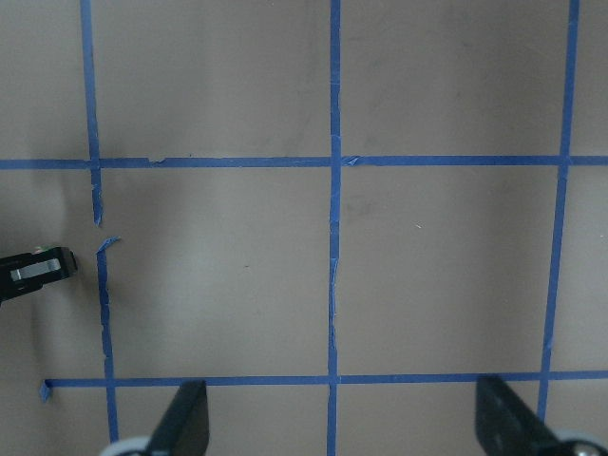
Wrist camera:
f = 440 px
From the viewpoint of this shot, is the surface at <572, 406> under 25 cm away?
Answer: No.
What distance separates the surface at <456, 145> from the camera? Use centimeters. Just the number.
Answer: 45.0
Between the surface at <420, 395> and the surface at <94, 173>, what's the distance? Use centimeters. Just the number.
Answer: 42.5
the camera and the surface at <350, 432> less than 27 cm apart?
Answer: No.
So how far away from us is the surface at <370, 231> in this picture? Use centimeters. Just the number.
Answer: 46.4
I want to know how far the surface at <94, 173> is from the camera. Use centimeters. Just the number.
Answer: 44.7
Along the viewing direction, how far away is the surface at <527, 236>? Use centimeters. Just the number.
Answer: 46.8
